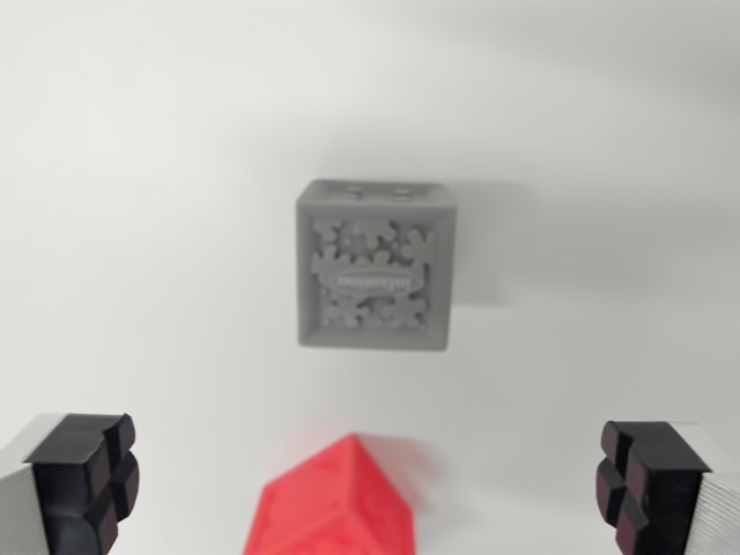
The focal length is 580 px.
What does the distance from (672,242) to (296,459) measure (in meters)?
0.20

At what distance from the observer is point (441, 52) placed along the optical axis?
23.1 centimetres

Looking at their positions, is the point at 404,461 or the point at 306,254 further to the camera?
the point at 404,461

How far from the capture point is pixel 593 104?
236 millimetres

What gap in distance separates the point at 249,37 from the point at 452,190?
3.98 inches

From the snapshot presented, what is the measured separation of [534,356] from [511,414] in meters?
0.03

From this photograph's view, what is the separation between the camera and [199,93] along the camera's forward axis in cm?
23.6

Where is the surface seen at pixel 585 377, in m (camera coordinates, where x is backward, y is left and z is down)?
(-0.271, -0.095, 0.045)

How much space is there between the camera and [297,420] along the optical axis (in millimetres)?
280

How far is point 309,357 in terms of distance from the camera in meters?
0.27

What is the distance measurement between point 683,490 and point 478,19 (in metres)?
0.19

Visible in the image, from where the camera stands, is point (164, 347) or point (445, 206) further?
point (164, 347)

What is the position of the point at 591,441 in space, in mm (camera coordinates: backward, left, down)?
(-281, -101, 77)

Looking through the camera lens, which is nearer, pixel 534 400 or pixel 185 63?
pixel 185 63

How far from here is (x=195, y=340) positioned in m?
0.27

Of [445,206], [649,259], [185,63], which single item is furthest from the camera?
[649,259]

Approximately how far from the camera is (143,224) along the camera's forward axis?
0.25 meters

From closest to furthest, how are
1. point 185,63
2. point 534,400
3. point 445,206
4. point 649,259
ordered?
point 445,206 < point 185,63 < point 649,259 < point 534,400

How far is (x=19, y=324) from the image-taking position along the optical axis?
267 millimetres

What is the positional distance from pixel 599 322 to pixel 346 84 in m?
0.15

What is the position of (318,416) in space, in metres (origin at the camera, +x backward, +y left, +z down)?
(-0.279, 0.029, 0.066)

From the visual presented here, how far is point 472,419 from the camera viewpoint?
0.914 ft

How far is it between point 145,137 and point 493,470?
21.9 cm
